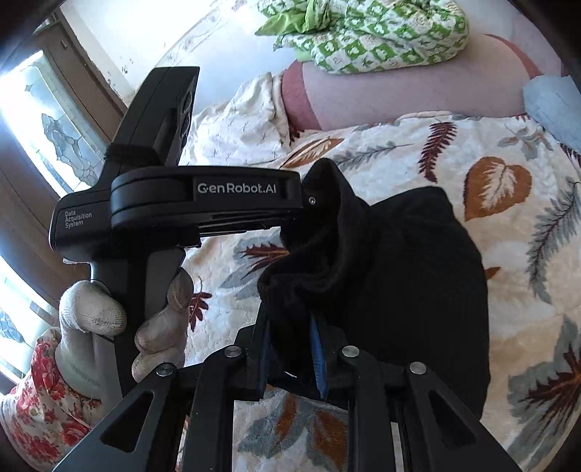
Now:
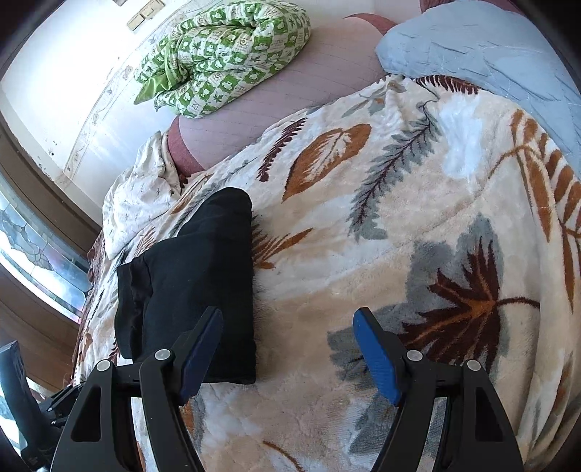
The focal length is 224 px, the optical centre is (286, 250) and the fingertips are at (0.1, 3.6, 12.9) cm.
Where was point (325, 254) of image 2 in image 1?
[513, 302]
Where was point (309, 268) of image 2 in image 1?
[503, 312]
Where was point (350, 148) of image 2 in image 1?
[517, 190]
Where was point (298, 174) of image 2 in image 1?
[473, 194]
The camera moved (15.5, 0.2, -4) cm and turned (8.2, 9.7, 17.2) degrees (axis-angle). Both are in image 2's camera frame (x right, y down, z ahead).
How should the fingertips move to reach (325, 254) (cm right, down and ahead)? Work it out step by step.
Same point in image 1: (513, 302)
Lens distortion: too large to triangulate
Estimated depth ~ 18.5 cm
Right of the camera = (x - centre x) * depth / focal length = (325 - 286) * 18.5 / 224 = 3.2 cm
Down from the camera = (y - centre y) * depth / focal length = (254 - 250) * 18.5 / 224 = 0.3 cm
Offset = (right, down, depth) - fingertips = (3.2, 0.3, 18.5) - (0.1, 3.6, 12.9) = (3.1, -3.3, 5.6) cm
Between the fingers? no
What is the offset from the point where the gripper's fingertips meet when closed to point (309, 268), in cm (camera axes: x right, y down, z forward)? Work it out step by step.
Same point in image 1: (503, 312)
Lens distortion: too large to triangulate
Estimated depth ~ 18.3 cm
Right of the camera = (x - centre x) * depth / focal length = (309 - 286) * 18.3 / 224 = 1.9 cm
Down from the camera = (y - centre y) * depth / focal length = (268 - 250) * 18.3 / 224 = 1.5 cm
Offset = (right, down, depth) - fingertips = (1.9, 1.5, 18.3) - (0.1, 3.6, 12.9) = (1.8, -2.1, 5.4) cm
Between the fingers? no
